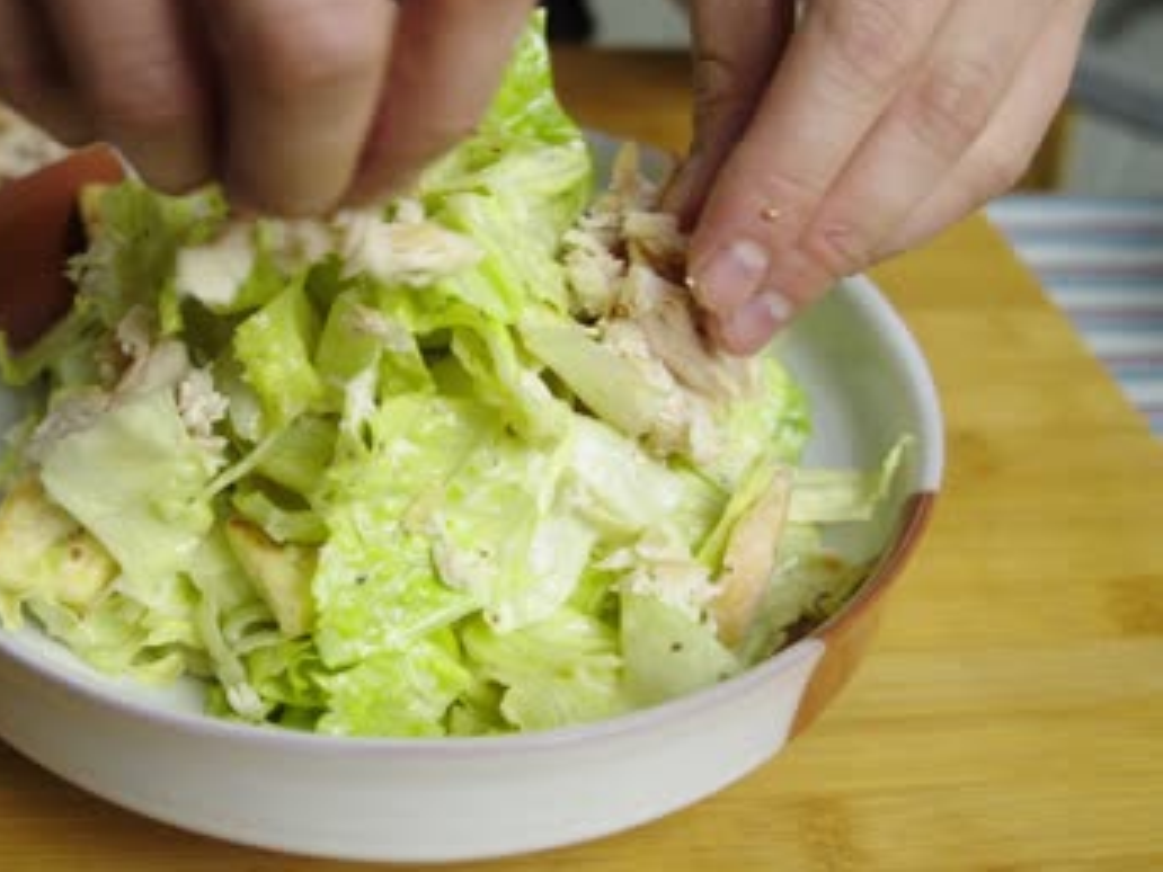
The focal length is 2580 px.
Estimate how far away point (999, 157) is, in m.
0.458
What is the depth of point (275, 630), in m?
0.437
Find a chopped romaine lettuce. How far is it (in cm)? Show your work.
Pixel: (414, 457)
Edges: (15, 437), (887, 478)
Span in pixels = √((887 − 15)² + (478 − 437)²) = 873 px
True span ≈ 14.9 cm
Distance from the camera = focal length × true span ÷ span in pixels = 2580 × 14.9 ÷ 873 = 44.0 cm
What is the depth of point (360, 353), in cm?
43.7
